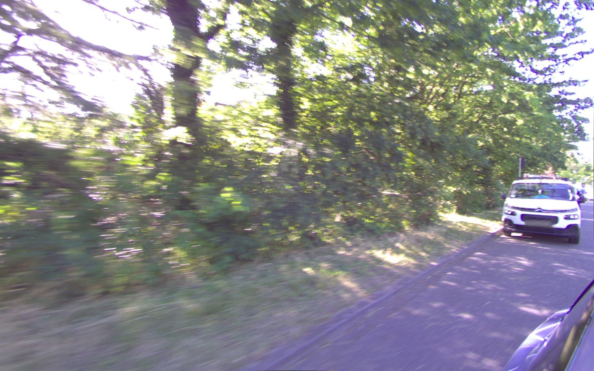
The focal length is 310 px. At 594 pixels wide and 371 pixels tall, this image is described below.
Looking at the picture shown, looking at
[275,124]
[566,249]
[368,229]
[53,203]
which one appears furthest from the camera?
[566,249]

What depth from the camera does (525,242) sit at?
824cm

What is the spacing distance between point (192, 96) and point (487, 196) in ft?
51.3

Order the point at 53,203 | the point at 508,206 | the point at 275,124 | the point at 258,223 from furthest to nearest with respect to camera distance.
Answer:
the point at 508,206, the point at 275,124, the point at 258,223, the point at 53,203

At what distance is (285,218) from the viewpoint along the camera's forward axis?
4.36 meters

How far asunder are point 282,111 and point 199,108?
1.65 m

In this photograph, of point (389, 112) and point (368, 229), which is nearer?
point (389, 112)

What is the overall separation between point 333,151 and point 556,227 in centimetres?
747

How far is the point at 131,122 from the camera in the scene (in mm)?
11908

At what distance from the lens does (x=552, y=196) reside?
8850mm

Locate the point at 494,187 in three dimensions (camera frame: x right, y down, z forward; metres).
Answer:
(10.78, 0.30, 16.43)

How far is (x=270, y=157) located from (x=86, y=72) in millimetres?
3456

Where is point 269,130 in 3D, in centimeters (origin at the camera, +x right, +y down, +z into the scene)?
(-46, -98, 611)

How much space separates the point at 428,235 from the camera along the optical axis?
7631mm

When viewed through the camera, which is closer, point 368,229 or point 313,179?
point 313,179

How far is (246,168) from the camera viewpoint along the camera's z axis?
5.28m

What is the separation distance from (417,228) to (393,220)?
1302 mm

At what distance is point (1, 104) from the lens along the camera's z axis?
14.0 m

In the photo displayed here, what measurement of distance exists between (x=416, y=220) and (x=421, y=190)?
2.67 ft

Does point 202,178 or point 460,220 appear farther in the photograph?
point 460,220

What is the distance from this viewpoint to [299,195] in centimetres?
469

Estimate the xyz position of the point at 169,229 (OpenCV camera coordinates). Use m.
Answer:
(-1.89, 0.69, 4.69)

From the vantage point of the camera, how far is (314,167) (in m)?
5.13
